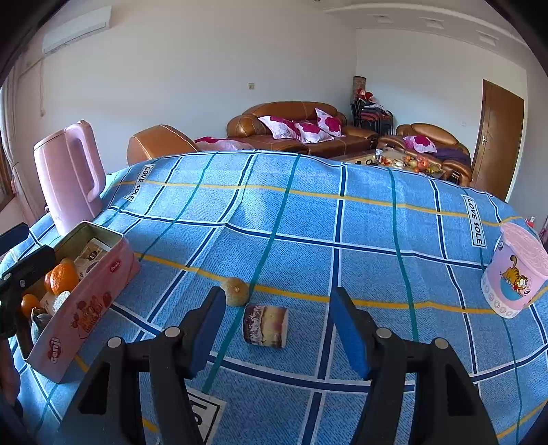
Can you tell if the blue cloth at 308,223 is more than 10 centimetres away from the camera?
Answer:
Yep.
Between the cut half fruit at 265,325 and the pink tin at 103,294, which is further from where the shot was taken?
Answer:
pink tin
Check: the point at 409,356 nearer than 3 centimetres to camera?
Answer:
Nope.
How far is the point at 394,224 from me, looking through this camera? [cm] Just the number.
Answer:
25.2
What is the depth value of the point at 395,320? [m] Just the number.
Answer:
0.155
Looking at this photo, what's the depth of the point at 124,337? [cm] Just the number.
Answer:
14.0
